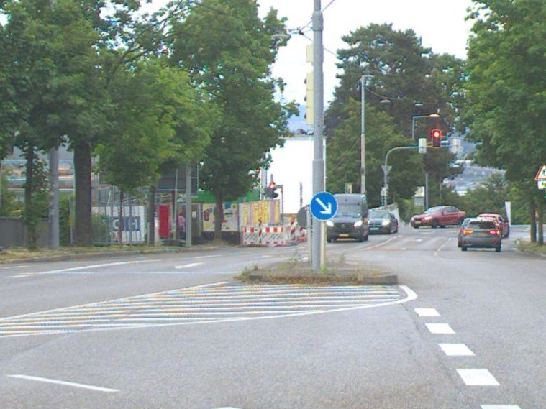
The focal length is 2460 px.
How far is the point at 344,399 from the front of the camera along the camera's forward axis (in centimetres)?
1636

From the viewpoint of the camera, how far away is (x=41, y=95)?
6232cm

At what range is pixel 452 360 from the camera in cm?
1998

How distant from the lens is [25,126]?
6147cm

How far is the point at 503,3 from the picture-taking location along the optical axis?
78087mm

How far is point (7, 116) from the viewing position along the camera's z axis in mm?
61650
